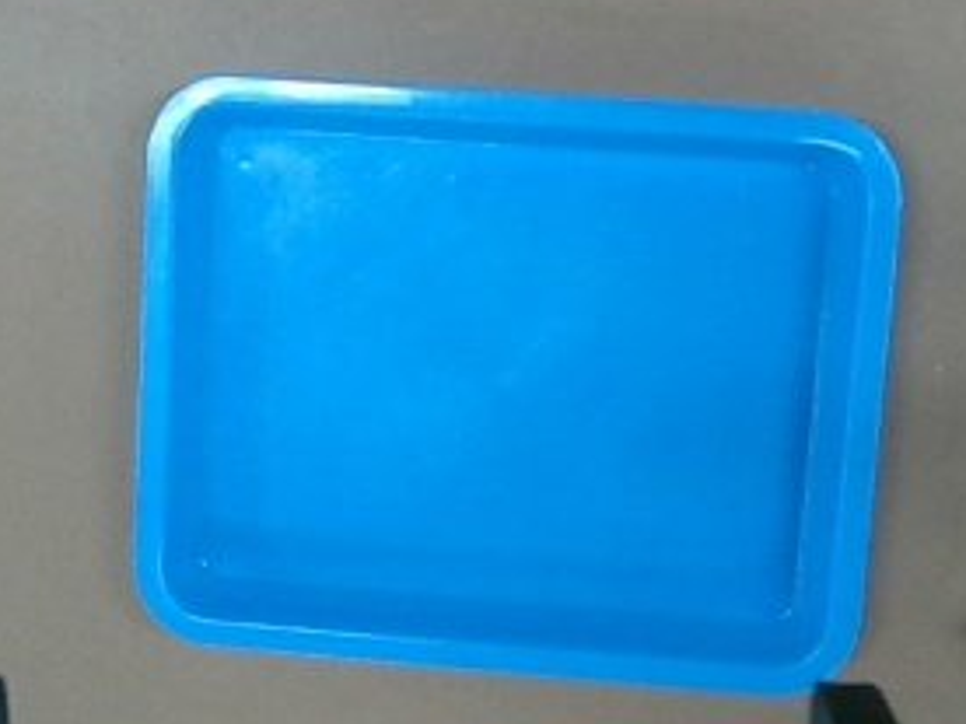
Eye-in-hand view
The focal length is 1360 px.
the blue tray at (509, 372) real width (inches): 13.1
